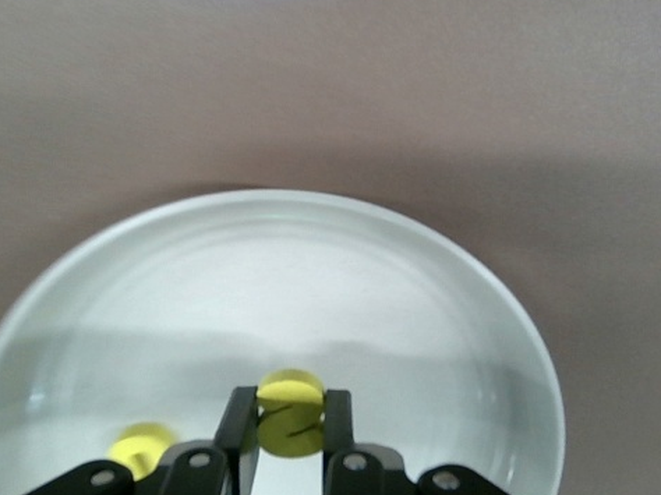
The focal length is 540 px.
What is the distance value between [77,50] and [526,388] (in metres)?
0.187

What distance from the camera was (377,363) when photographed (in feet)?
0.648

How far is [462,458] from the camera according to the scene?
20.9cm

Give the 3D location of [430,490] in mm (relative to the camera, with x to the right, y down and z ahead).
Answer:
(20, 48, 109)

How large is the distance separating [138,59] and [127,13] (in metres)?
0.014

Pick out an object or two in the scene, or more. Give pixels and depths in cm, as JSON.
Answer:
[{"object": "beige plate", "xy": [264, 267], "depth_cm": 18.1}, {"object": "yellow letter", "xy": [290, 420], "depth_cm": 14.9}]

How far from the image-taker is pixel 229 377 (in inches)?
7.74

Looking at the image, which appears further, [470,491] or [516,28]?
[516,28]

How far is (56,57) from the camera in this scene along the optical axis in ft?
0.543

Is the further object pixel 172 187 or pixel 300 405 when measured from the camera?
pixel 172 187

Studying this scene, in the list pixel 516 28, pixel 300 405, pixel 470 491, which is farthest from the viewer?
pixel 516 28

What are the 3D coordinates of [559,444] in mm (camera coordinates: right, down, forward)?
(79, 68, 187)

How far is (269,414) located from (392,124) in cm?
9.8

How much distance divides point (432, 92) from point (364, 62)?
25 millimetres

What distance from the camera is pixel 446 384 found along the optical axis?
0.654ft

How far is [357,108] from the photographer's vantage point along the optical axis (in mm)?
175

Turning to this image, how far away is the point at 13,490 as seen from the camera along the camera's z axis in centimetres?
19.2

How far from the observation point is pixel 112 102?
17.1 centimetres
